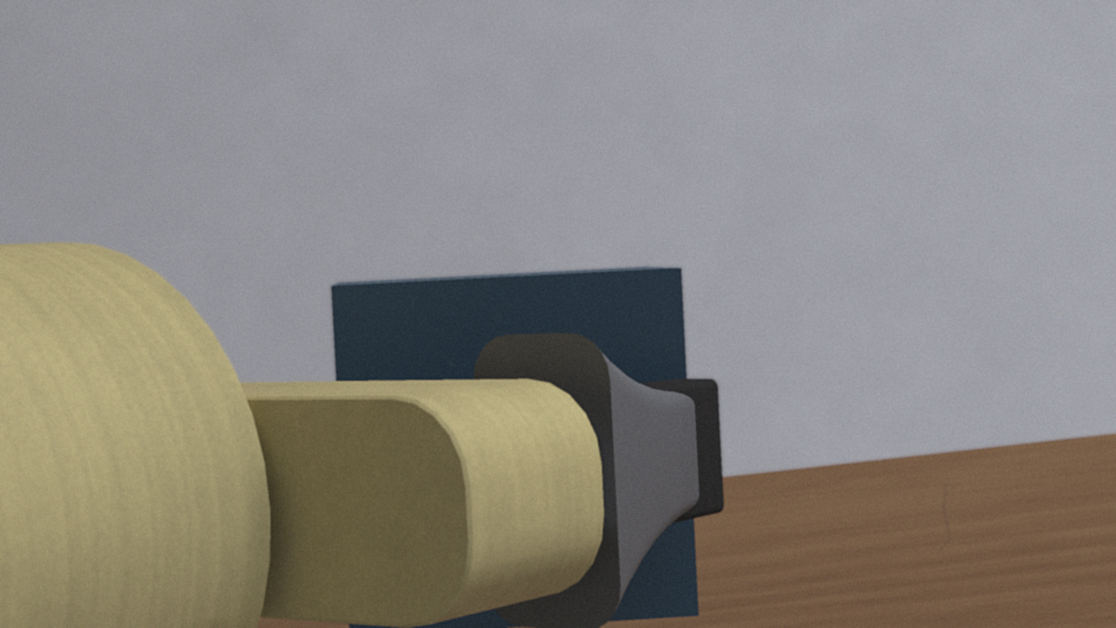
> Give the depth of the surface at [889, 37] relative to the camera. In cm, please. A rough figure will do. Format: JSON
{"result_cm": 138}
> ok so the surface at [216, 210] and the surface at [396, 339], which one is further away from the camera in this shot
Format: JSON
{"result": "surface at [216, 210]"}
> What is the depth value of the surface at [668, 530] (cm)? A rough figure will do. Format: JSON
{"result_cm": 37}
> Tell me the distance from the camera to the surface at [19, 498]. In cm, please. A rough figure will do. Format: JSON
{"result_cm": 27}
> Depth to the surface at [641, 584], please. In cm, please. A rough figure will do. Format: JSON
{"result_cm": 37}
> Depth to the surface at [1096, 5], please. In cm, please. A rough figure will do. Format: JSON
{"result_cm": 139}
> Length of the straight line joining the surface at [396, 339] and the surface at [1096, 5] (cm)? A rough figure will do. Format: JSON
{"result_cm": 109}
